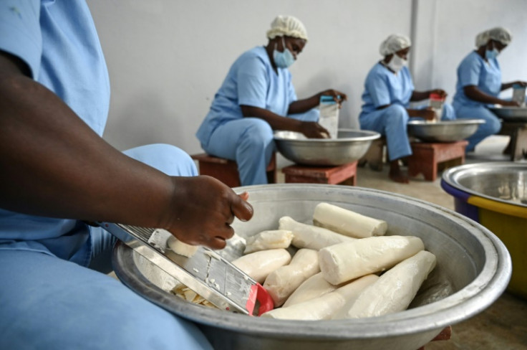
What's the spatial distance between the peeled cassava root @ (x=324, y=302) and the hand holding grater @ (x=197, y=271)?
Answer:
0.182 meters.
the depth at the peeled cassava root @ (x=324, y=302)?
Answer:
0.637 meters.
